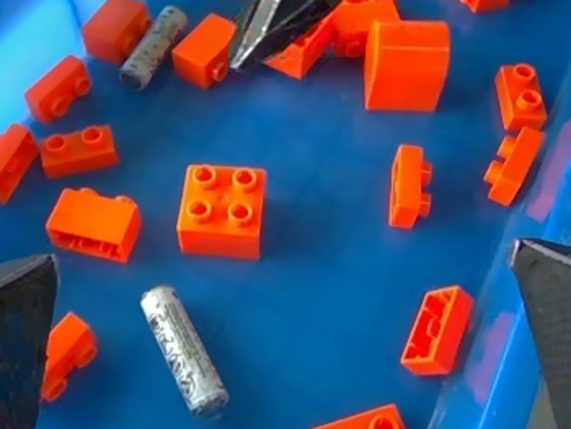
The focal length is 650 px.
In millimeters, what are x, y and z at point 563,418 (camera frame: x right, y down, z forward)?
(38, 28, 90)

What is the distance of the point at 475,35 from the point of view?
305 mm

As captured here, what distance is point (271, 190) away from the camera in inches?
10.18

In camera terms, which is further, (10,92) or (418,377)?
(10,92)

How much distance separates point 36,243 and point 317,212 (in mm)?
109

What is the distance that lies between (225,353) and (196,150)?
91 millimetres

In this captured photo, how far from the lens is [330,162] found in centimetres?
26.6

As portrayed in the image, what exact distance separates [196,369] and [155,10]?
0.189 m

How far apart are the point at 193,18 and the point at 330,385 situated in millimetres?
189

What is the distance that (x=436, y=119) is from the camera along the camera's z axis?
27.8cm

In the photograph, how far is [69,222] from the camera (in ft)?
0.759

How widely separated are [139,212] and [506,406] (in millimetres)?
151

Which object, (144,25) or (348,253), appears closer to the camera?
(348,253)

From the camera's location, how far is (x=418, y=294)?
0.769 ft

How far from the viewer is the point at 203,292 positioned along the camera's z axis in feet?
0.763

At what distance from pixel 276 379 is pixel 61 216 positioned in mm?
98

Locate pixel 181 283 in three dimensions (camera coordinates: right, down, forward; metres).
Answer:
(-0.038, 0.025, 0.234)

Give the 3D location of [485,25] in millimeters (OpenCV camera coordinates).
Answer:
(91, -87, 309)

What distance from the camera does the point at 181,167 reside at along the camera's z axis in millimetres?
264

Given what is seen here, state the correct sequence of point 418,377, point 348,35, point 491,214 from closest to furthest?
point 418,377 → point 491,214 → point 348,35

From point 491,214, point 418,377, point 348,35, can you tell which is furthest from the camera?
point 348,35

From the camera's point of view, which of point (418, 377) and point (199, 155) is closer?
point (418, 377)

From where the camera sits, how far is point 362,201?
0.839ft
